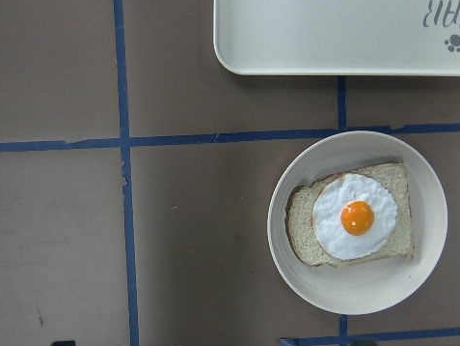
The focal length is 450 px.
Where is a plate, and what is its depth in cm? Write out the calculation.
Position in the image: (365, 288)
Edge pixels: (276, 263), (439, 181)
Size in pixels = sqrt((439 - 276)^2 + (263 - 181)^2) = 182 px
Actual size: about 19.7 cm
Distance from the camera = focal length * actual size / size in pixels = 450 * 19.7 / 182 = 48.7 cm
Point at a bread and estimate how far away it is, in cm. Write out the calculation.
Position in the image: (391, 174)
Edge pixels: (285, 226), (409, 208)
Size in pixels = sqrt((409 - 285)^2 + (226 - 208)^2) = 125 px
Actual size: about 13.7 cm
Distance from the camera = focal length * actual size / size in pixels = 450 * 13.7 / 125 = 49.3 cm
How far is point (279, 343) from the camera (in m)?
0.514
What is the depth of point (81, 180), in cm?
48.8
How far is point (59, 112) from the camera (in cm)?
48.0
